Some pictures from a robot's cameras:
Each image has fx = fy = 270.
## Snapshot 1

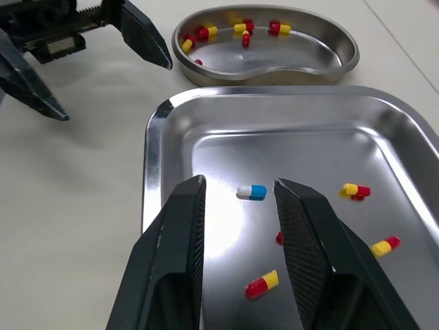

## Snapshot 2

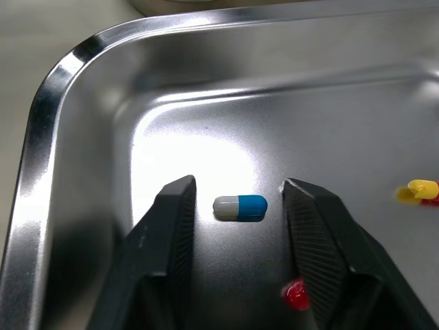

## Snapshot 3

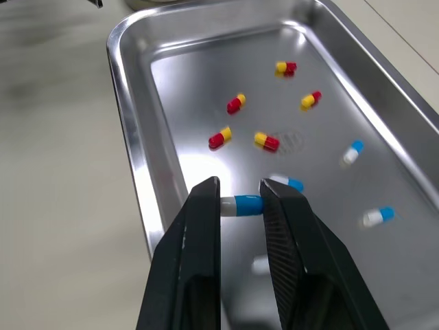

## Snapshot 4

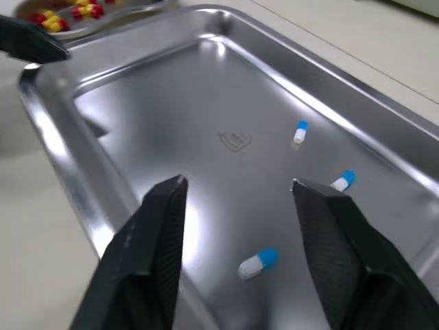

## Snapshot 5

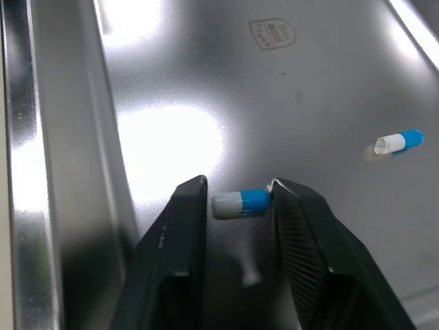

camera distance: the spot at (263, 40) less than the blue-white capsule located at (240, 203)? No
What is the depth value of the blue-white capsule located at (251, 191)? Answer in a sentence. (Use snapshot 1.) The blue-white capsule located at (251, 191) has a depth from the camera of 0.184 meters.
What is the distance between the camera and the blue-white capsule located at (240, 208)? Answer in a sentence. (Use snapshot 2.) The depth of the blue-white capsule located at (240, 208) is 0.100 meters.
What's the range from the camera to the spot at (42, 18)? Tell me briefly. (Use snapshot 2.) The spot at (42, 18) is at a depth of 0.144 meters.
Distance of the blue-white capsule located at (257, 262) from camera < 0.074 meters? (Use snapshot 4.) No
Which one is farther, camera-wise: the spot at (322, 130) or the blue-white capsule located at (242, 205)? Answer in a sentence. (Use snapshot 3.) Between the spot at (322, 130) and the blue-white capsule located at (242, 205), the one lying at greater depth is the spot at (322, 130).
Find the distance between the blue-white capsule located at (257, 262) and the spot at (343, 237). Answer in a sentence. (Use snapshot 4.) distance from the blue-white capsule located at (257, 262) to the spot at (343, 237) is roughly 0.087 meters
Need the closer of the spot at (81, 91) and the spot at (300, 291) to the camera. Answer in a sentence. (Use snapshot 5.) The spot at (81, 91) and the spot at (300, 291) differ in depth, and the closer of them is the spot at (300, 291).
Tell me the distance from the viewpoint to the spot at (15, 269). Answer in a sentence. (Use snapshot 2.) The spot at (15, 269) has a depth from the camera of 0.071 meters.
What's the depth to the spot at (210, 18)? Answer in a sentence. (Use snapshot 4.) Measured from the camera, the spot at (210, 18) is 0.280 meters away.
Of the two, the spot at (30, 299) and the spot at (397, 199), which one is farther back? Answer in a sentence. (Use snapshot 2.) From the camera's viewpoint, the farther of the spot at (30, 299) and the spot at (397, 199) is the spot at (397, 199).
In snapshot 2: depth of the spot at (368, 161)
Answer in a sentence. From the look of it, the spot at (368, 161) is 0.112 meters from the camera.
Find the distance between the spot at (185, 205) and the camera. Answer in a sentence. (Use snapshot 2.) Looking through the camera, the spot at (185, 205) is about 0.089 meters away.
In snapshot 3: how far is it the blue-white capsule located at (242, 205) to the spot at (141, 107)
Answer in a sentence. Between the blue-white capsule located at (242, 205) and the spot at (141, 107), the distance is 0.132 meters.
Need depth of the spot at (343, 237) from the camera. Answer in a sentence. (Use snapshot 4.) From the lens, the spot at (343, 237) is about 0.065 meters away.
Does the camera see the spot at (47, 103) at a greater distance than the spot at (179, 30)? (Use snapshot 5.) No
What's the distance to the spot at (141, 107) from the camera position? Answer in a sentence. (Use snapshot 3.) In camera coordinates, the spot at (141, 107) has a depth of 0.196 meters.
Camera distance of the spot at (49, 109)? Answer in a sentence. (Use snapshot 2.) The spot at (49, 109) lies at roughly 0.093 meters from the camera.
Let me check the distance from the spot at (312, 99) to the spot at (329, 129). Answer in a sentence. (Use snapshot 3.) The estimated distance from the spot at (329, 129) to the spot at (312, 99) is 0.030 meters.
